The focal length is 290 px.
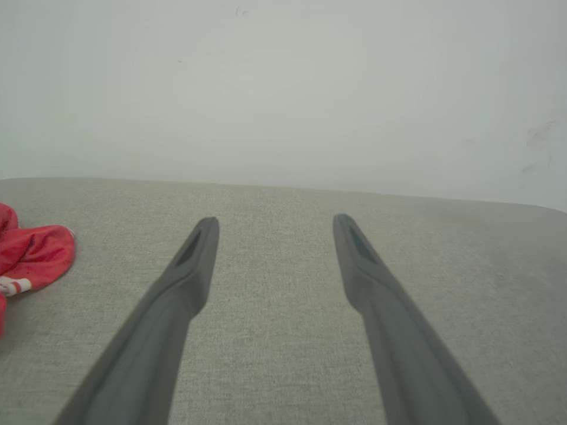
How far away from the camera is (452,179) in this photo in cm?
70.5

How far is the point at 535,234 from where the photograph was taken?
43.2 centimetres

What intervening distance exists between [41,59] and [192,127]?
0.28 m

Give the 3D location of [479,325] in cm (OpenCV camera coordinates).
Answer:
(18.1, 10.5, 26.2)

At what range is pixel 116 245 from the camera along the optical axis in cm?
29.8

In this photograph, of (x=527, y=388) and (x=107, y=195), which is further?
(x=107, y=195)

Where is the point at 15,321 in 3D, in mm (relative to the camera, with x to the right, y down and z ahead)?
(-204, 83, 216)

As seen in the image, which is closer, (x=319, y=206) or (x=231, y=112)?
(x=319, y=206)

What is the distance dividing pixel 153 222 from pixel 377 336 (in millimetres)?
325

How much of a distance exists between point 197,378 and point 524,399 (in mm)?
245

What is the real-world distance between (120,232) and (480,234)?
46.7 centimetres

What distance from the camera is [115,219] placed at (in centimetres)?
33.9

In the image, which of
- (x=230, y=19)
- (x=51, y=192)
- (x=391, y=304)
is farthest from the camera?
(x=230, y=19)

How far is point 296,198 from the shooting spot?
44.5 cm

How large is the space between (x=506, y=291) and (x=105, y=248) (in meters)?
0.43

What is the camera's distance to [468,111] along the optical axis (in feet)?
2.02

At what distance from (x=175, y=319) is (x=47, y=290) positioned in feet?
0.81

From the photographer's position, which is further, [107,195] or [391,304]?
[107,195]

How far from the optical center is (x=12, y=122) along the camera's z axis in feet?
1.79

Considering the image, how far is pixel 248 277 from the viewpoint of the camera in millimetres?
280

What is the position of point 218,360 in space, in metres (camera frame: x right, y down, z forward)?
(-0.047, 0.106, 0.210)

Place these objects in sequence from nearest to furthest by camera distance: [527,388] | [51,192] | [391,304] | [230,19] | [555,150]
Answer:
[391,304] → [527,388] → [51,192] → [230,19] → [555,150]

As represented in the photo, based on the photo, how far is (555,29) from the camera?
1.761ft
